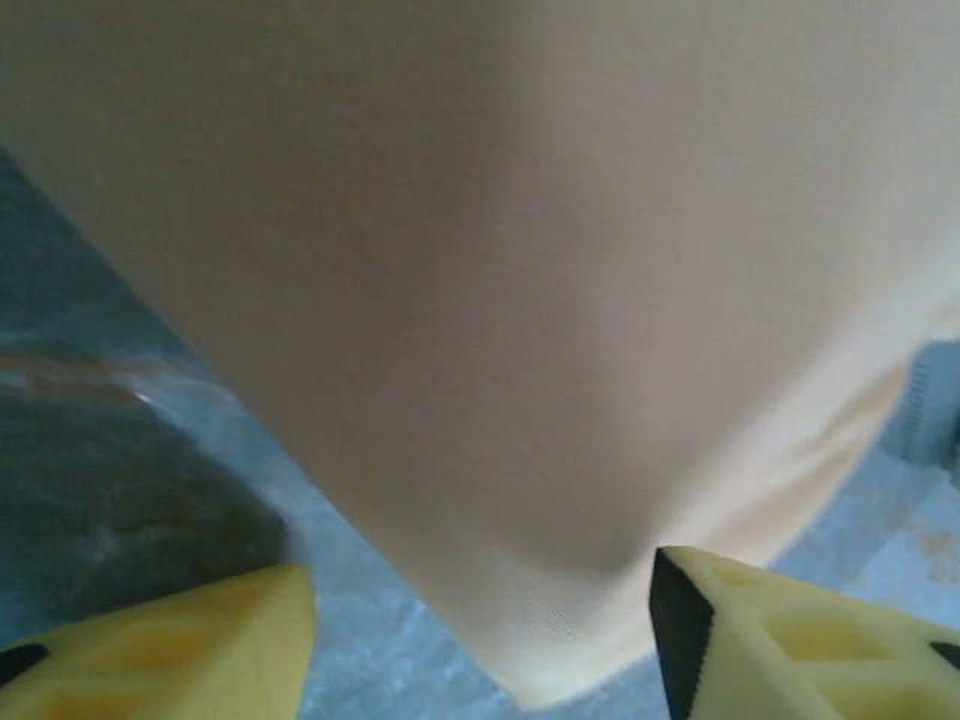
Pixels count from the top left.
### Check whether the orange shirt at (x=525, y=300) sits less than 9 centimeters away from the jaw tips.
Yes.

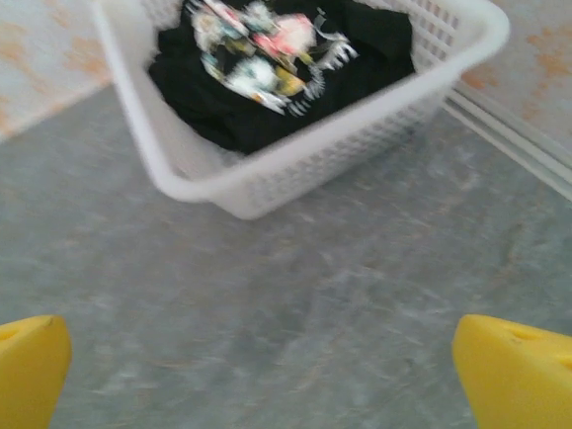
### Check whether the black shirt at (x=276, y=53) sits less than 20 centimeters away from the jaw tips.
No.

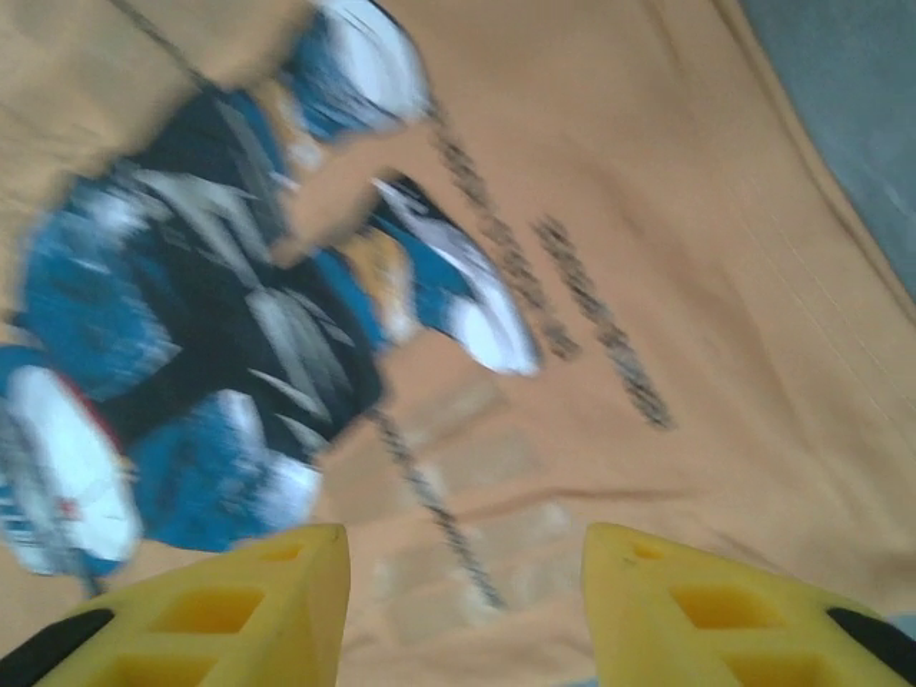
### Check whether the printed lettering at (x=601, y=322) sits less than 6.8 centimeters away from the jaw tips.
No.

